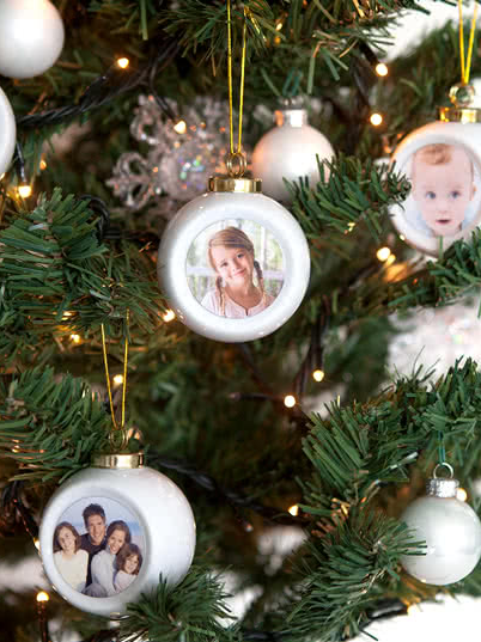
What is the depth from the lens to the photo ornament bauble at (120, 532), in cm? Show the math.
Edge pixels: (117, 453), (117, 615)
Actual span parallel to the image plane ≈ 8.5 cm
Apparent span = 615 - 453 = 162 px
Focal length ≈ 910 px
Depth = focal length * actual span / apparent span = 910 * 8.5 / 162 = 47.7 cm
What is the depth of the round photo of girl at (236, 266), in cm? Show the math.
Edge pixels: (235, 226), (235, 319)
Actual span parallel to the image plane ≈ 4.8 cm
Apparent span = 319 - 226 = 93 px
Depth = focal length * actual span / apparent span = 910 * 4.8 / 93 = 47.0 cm
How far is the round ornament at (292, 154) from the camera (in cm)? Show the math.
Edge pixels: (254, 176), (323, 133)
Actual span parallel to the image plane ≈ 4.9 cm
Apparent span = sqrt((323 - 254)^2 + (176 - 133)^2) = 81 px
Depth = focal length * actual span / apparent span = 910 * 4.9 / 81 = 55.0 cm
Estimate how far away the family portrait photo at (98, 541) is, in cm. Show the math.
Edge pixels: (99, 497), (99, 598)
Actual span parallel to the image plane ≈ 5.3 cm
Apparent span = 598 - 497 = 101 px
Depth = focal length * actual span / apparent span = 910 * 5.3 / 101 = 47.8 cm
